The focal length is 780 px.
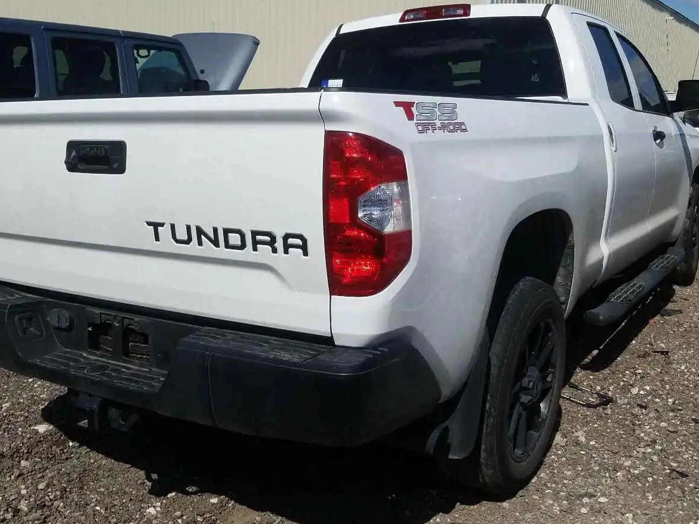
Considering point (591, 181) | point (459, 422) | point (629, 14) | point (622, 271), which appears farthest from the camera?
point (629, 14)

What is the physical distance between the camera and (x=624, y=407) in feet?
13.2

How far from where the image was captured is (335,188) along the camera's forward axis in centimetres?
215

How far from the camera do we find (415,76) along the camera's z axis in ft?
13.6

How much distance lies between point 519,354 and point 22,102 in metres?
2.05

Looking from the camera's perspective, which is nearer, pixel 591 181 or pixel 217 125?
pixel 217 125

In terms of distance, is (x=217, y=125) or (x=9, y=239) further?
(x=9, y=239)

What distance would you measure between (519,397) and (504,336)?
0.40 m

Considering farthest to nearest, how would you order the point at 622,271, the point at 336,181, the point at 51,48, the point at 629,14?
the point at 629,14, the point at 51,48, the point at 622,271, the point at 336,181

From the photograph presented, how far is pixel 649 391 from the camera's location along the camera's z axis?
426 centimetres

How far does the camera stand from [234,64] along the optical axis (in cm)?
831

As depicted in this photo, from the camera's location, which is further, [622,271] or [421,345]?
[622,271]

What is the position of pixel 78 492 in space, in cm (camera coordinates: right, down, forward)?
(-110, 93, 317)

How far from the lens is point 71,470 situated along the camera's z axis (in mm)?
3340

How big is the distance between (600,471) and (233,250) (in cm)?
198

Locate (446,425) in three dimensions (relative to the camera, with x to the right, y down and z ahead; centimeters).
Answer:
(33, 56, 266)

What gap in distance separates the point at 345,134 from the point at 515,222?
2.80ft

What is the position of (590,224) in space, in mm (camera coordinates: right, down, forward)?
(1090, -172, 3534)

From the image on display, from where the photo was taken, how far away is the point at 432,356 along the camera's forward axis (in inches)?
93.4

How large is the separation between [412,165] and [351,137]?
0.21m

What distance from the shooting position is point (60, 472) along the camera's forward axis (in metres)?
3.32

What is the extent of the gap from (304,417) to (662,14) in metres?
31.9

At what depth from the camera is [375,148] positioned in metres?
2.15
